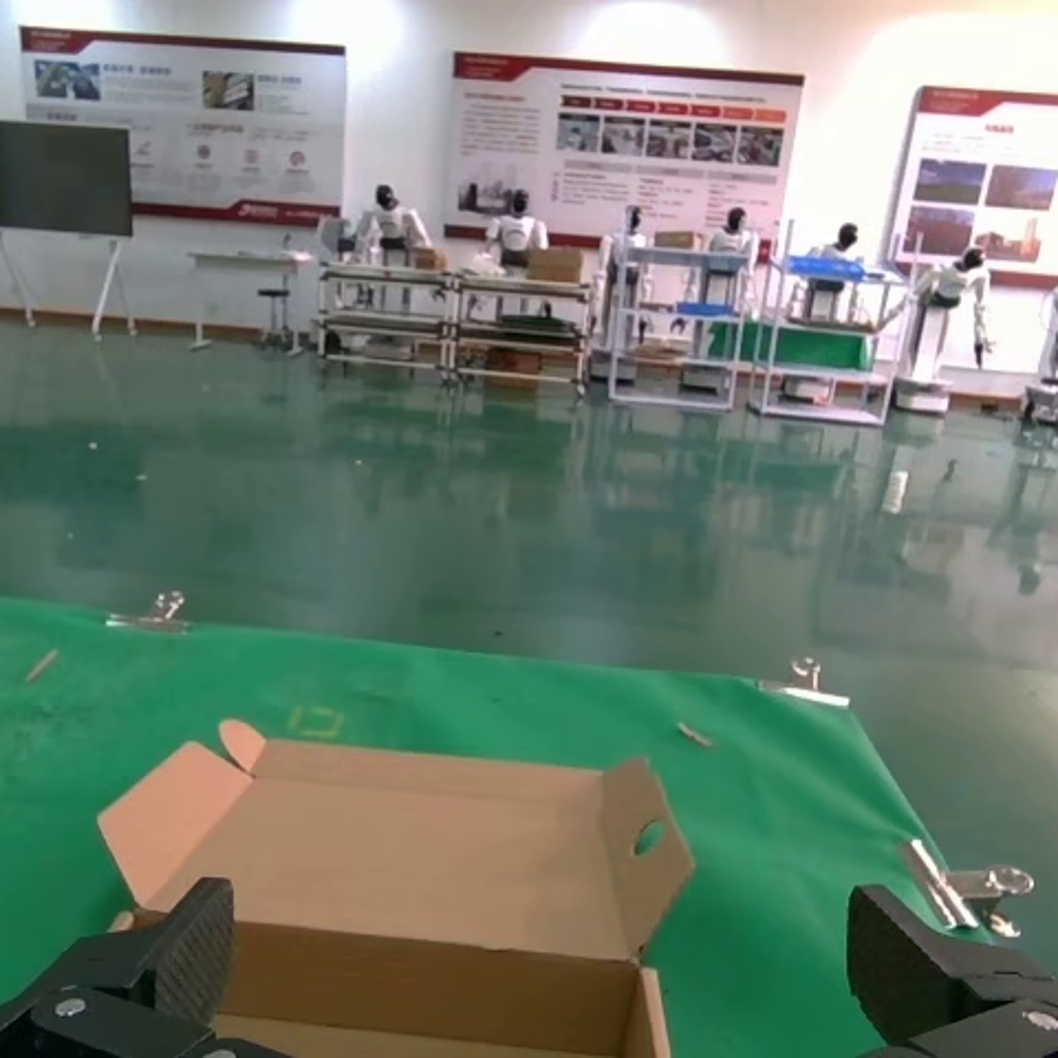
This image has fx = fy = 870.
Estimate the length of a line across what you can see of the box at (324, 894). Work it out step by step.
True span ≈ 25.5 cm
Edges: (121, 876), (659, 924)
Span in the image = √((659 - 121)² + (924 - 876)²) = 540 px
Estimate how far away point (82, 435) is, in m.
4.153
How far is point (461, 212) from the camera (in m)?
6.208
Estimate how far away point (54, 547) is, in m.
2.881
